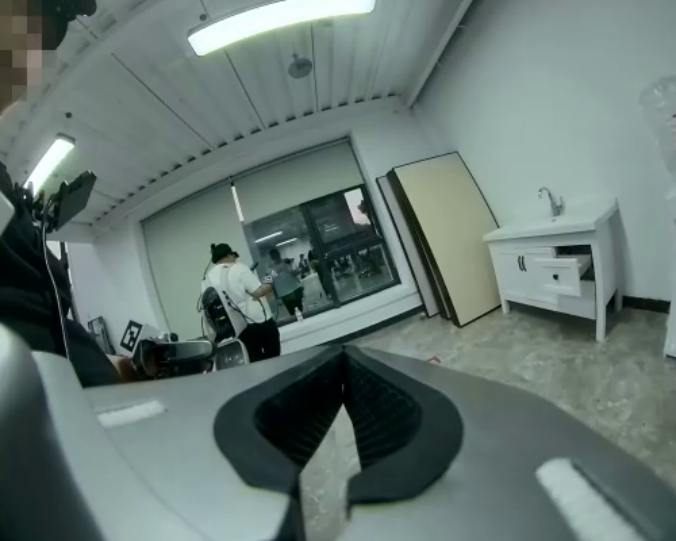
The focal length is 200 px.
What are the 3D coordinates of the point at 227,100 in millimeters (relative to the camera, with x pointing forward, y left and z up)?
(1577, 1184, 1732)

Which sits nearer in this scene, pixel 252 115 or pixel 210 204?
pixel 252 115

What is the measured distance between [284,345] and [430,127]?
11.951ft

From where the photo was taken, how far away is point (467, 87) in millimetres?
1428

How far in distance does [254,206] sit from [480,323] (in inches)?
122.89

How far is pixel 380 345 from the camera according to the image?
2288 mm

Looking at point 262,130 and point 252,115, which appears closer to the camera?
point 252,115

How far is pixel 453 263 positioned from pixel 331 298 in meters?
1.664

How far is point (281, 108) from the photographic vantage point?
2.020 meters

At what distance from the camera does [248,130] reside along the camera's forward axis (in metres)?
2.203

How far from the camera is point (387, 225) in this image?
105.74 inches

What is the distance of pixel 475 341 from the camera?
5.230 ft

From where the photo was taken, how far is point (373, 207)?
278.6 centimetres

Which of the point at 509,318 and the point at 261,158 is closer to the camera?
the point at 509,318

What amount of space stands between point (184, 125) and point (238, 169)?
1001 millimetres

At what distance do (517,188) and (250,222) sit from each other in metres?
3.248

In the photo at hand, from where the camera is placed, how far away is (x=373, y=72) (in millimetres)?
1766

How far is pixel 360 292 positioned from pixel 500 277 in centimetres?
179.5

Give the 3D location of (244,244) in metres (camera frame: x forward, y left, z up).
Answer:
(2.741, 1.324, 0.352)

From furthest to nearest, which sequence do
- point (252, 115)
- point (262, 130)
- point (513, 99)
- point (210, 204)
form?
point (210, 204) > point (262, 130) > point (252, 115) > point (513, 99)

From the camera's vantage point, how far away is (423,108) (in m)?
2.243

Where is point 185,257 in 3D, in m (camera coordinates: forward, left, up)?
(2.727, 2.303, 0.144)

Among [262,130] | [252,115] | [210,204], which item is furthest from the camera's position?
[210,204]
